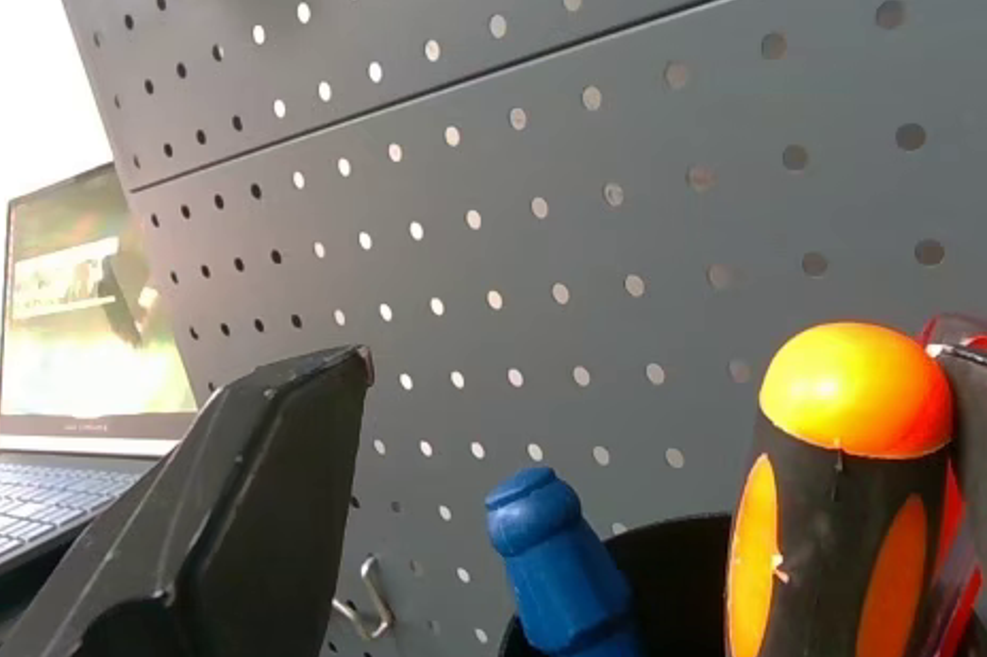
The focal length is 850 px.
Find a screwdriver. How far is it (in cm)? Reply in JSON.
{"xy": [839, 521], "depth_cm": 9.8}
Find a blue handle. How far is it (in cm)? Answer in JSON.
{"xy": [566, 596], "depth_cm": 16.4}
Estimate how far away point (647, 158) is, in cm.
24.5
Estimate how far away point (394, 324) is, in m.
0.321
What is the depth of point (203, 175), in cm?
35.4
